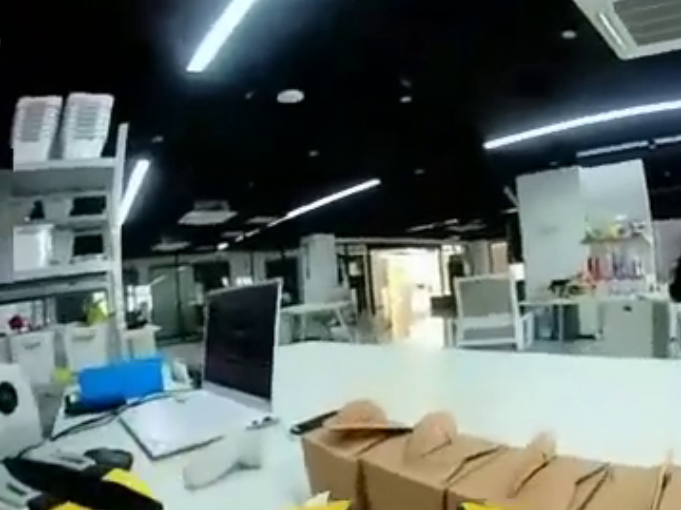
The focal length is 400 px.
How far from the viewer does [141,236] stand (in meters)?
5.491

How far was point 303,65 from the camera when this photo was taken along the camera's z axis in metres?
2.819

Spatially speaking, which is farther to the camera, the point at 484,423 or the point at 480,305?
the point at 480,305

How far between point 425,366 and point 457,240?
429.0 cm

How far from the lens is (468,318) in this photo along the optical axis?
2729mm

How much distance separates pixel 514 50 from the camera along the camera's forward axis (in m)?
2.439

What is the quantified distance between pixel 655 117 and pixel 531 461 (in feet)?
14.432

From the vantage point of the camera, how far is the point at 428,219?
5197 mm

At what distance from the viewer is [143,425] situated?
2.250ft

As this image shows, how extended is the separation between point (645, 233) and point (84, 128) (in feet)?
14.729

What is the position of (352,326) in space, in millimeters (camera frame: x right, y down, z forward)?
(159, 939, 5242)

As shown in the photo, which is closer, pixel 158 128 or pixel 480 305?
pixel 480 305

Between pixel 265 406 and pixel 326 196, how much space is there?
15.724ft

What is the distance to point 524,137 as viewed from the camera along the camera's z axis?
12.516 ft

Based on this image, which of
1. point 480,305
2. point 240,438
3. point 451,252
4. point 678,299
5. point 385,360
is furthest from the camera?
point 451,252

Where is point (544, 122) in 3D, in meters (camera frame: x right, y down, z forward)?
(1.949, -1.393, 3.471)

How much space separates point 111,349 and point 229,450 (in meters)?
1.821

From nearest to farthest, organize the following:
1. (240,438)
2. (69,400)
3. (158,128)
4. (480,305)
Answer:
(240,438)
(69,400)
(480,305)
(158,128)

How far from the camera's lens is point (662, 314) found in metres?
2.295

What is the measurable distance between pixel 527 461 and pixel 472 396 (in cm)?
49.0

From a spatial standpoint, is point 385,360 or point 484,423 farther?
point 385,360

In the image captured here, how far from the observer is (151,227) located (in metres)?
5.546

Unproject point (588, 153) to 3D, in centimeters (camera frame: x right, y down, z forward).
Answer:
(300.2, -139.9, 421.5)
